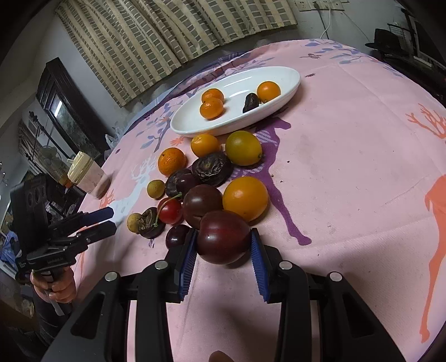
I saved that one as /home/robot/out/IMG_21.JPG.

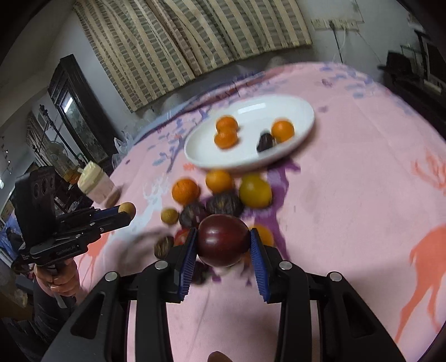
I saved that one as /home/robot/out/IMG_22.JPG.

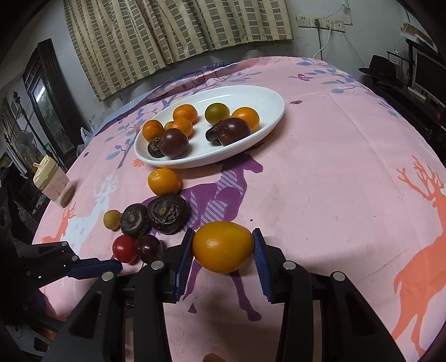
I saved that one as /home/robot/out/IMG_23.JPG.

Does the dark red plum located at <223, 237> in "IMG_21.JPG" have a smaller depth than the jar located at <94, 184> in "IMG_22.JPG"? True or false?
true
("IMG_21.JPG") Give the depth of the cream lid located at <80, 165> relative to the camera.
30.1 centimeters
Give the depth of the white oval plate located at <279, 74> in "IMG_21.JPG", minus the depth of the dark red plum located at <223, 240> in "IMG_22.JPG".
17.8 centimeters
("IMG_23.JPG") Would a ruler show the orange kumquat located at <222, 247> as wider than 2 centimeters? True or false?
true
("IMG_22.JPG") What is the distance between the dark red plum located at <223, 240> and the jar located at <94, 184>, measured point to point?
39.5 centimeters
